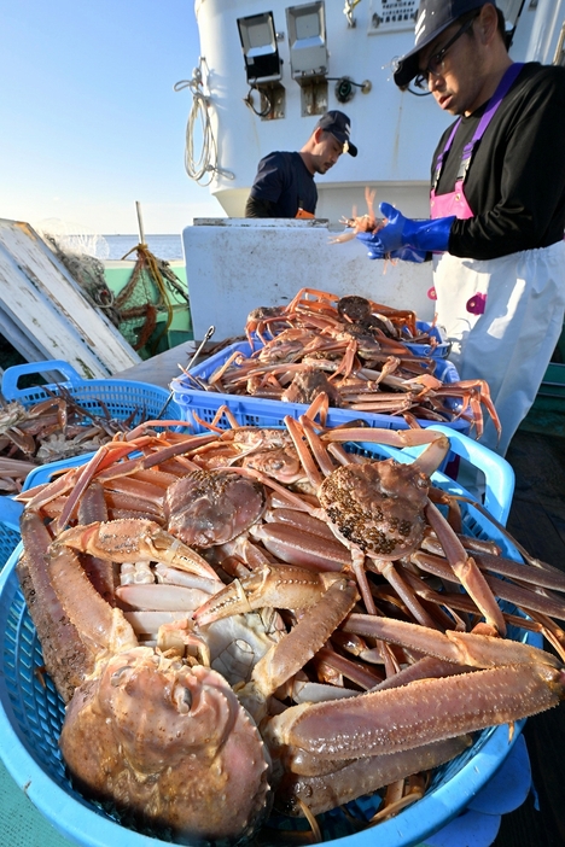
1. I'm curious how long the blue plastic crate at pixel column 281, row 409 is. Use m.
0.66 m.
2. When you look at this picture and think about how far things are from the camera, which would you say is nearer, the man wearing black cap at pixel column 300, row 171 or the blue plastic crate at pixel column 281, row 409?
The blue plastic crate.
